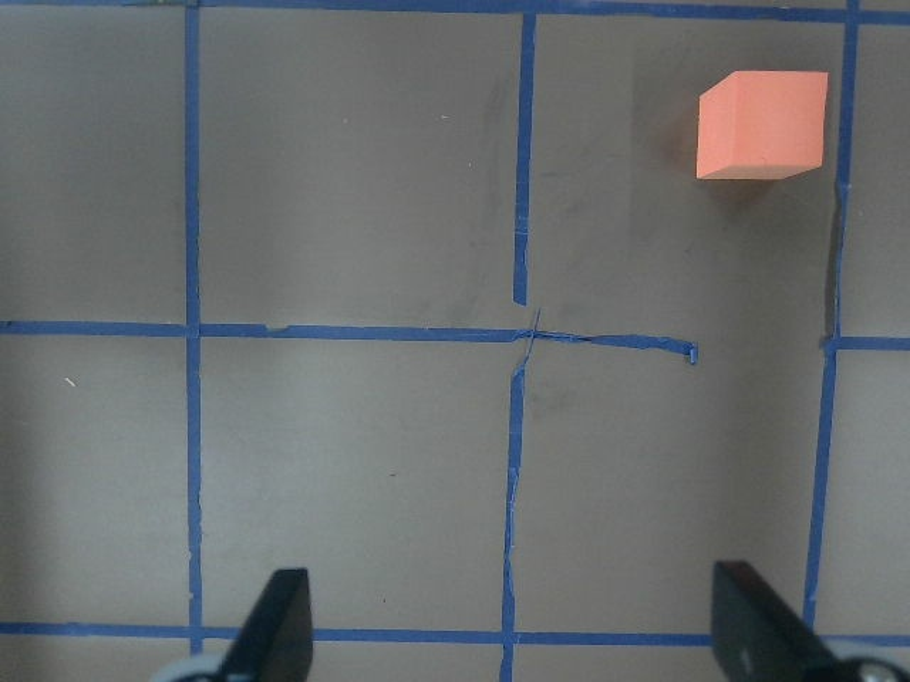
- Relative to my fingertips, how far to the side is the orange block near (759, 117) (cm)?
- Right 18.1 cm
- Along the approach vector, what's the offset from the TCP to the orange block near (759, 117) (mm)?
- Roughly 286 mm
